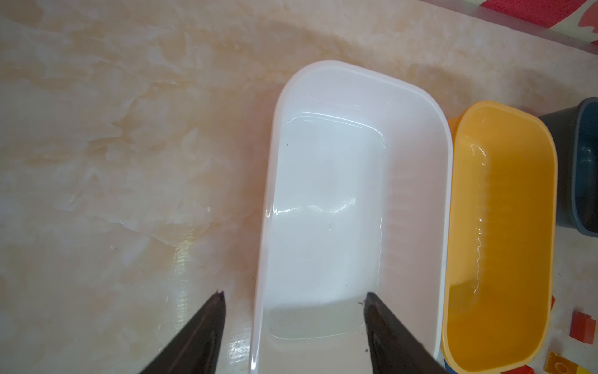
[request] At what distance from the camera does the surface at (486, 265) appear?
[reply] I'd estimate 259 mm.
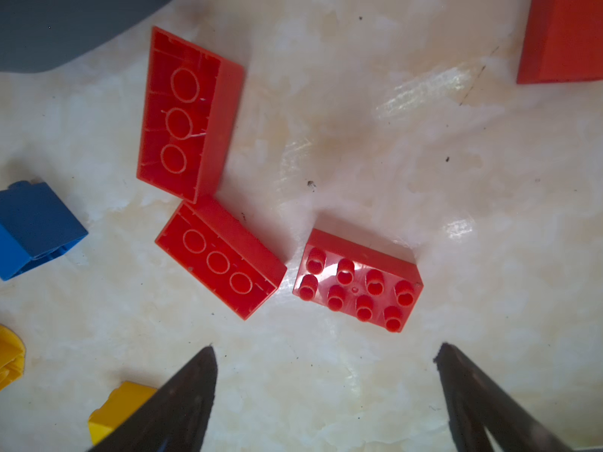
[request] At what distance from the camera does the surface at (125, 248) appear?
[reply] I'd estimate 183 mm.
